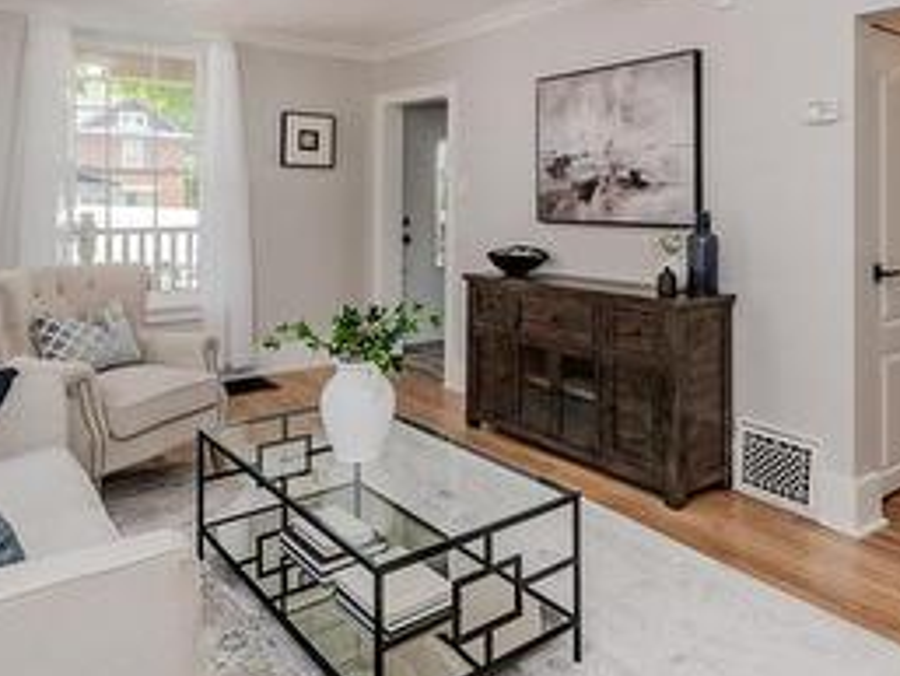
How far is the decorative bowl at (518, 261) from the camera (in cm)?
403.1
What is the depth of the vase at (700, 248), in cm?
321.9
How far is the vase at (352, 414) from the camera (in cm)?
233.0
